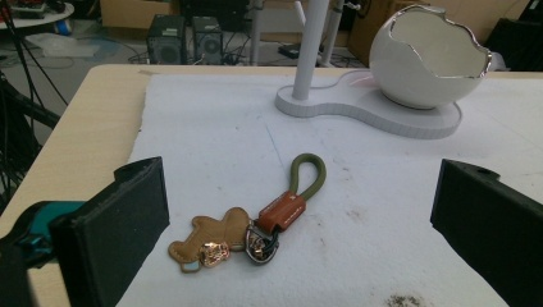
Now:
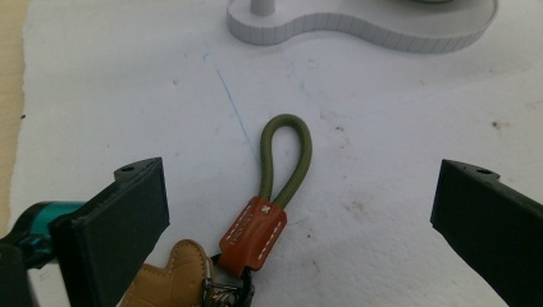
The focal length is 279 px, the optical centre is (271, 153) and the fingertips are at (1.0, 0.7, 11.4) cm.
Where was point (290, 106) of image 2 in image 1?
[312, 151]
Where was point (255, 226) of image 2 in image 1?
[284, 204]
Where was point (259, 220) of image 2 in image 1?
[287, 202]
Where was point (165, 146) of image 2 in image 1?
[227, 160]
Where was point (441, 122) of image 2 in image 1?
[420, 177]
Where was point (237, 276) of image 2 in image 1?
[269, 232]
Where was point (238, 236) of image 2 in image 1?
[273, 208]
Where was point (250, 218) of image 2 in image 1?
[281, 200]
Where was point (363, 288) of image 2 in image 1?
[355, 261]
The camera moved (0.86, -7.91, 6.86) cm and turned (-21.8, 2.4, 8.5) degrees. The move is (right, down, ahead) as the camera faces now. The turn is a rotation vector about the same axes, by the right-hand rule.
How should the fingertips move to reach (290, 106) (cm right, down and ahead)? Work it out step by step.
Match in image 1: (312, 151)
Lens distortion: small
Without the rotation = (312, 151) rotated by (21.8, -2.4, -8.5) degrees = (294, 34)
Shift in y = 34 - 106 = -72 px
Pixels from centre = 34 - 153 = -119 px
Depth = (focal length * move down - pixels from centre * move ahead) / shift = (279 * (-7.91) - (-119) * 6.86) / (-72) = (-2206.89 - (-816.34)) / (-72) = -1390.55 / (-72) = 19.3 cm
Right of the camera = (x - centre x) * depth / focal length = (290 - 271) * 19.3 / 279 = 1.3 cm
Down from the camera = (y - centre y) * depth / focal length = (106 - 153) * 19.3 / 279 = -3.3 cm
From the fingertips = (right, down, depth) - fingertips = (1.3, -3.3, 19.3) - (1.0, 0.7, 11.4) = (0.3, -4.0, 7.9) cm
Between the fingers? no
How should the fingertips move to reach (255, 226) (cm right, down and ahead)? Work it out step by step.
Match in image 1: (284, 204)
Lens distortion: small
Without the rotation = (284, 204) rotated by (21.8, -2.4, -8.5) degrees = (272, 95)
Shift in y = 95 - 226 = -131 px
Pixels from centre = 95 - 153 = -58 px
Depth = (focal length * move down - pixels from centre * move ahead) / shift = (279 * (-7.91) - (-58) * 6.86) / (-131) = (-2206.89 - (-397.88)) / (-131) = -1809.01 / (-131) = 13.8 cm
Right of the camera = (x - centre x) * depth / focal length = (255 - 271) * 13.8 / 279 = -0.8 cm
Down from the camera = (y - centre y) * depth / focal length = (226 - 153) * 13.8 / 279 = 3.6 cm
From the fingertips = (right, down, depth) - fingertips = (-0.8, 3.6, 13.8) - (1.0, 0.7, 11.4) = (-1.8, 2.9, 2.4) cm
Between the fingers? no
